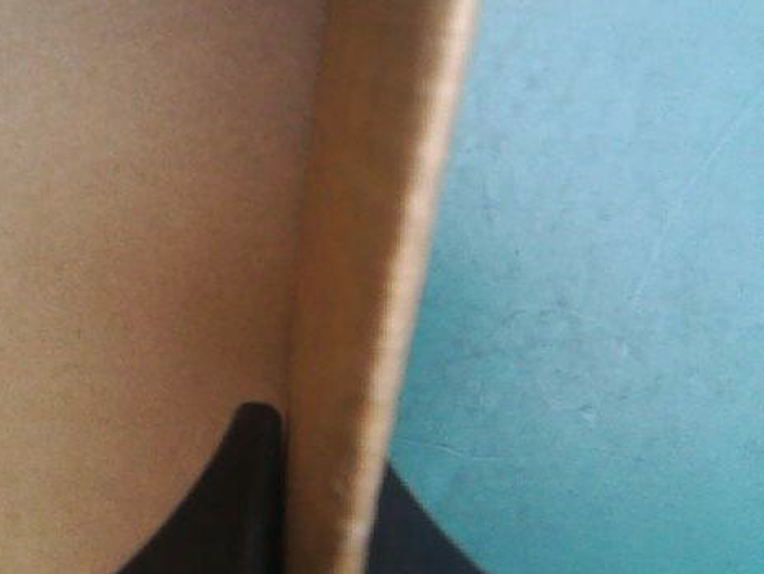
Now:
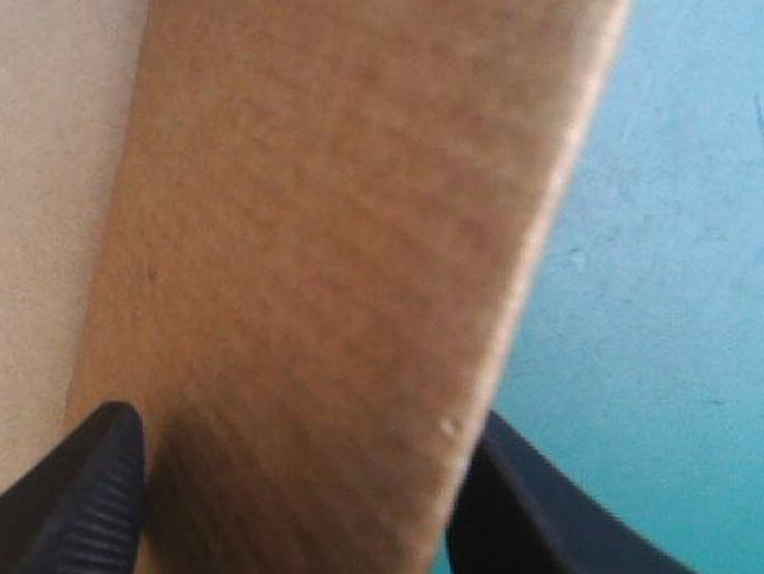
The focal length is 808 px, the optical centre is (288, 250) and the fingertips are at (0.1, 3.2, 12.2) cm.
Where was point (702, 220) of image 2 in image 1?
[713, 382]
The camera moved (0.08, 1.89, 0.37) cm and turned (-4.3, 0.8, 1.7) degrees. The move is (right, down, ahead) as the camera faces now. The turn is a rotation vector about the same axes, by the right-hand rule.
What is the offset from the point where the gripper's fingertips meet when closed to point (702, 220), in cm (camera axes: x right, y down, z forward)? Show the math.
In image 1: (713, 382)
Lens distortion: small
Without the rotation = (713, 382) rotated by (4.3, -0.8, -1.7) degrees = (698, 307)
Parallax in y = 307 - 220 = 87 px
Pixels from centre = 307 - 250 = 57 px
Depth = (focal length × move down - pixels from centre × move ahead) / parallax = (808 × 1.89 - 57 × 0.37) / 87 = (1527.12 - 21.09) / 87 = 1506.03 / 87 = 17.3 cm
Right of the camera = (x - centre x) × depth / focal length = (702 - 288) × 17.3 / 808 = 8.9 cm
Down from the camera = (y - centre y) × depth / focal length = (220 - 250) × 17.3 / 808 = -0.6 cm
From the fingertips = (right, down, depth) - fingertips = (8.9, -0.6, 17.3) - (0.1, 3.2, 12.2) = (8.8, -3.8, 5.1) cm
Would the fingertips close on that exact spot? no
